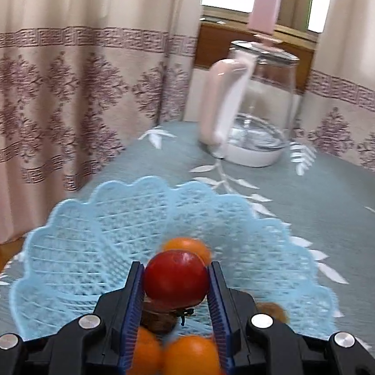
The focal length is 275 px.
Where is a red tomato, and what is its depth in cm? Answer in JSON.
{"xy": [175, 279], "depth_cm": 10.8}
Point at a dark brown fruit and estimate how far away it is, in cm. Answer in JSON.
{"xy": [160, 319], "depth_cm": 15.9}
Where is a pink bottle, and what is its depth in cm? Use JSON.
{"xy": [265, 6], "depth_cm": 48.7}
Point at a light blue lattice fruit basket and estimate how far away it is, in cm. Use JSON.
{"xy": [96, 231], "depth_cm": 21.0}
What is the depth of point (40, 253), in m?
0.160
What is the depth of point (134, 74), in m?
0.572
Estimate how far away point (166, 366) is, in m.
0.138
